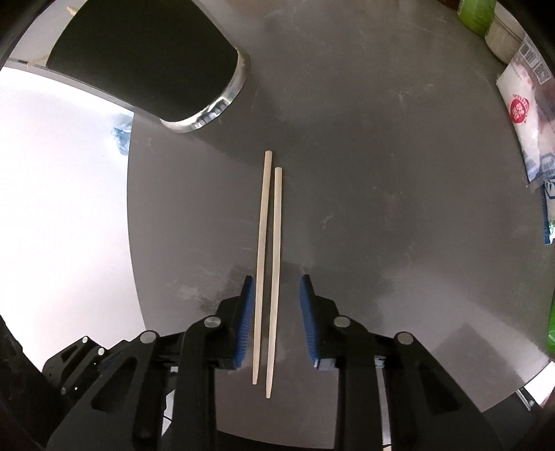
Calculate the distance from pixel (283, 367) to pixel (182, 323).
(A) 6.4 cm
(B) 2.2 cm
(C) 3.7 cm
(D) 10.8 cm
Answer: (D) 10.8 cm
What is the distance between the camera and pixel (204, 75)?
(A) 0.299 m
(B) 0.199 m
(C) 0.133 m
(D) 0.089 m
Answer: (C) 0.133 m
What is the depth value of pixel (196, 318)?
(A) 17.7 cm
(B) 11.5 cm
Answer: (A) 17.7 cm
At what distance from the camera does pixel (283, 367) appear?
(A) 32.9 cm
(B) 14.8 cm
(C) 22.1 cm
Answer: (B) 14.8 cm
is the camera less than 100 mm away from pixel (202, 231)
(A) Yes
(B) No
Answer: (B) No
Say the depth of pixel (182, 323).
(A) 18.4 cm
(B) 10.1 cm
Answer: (A) 18.4 cm
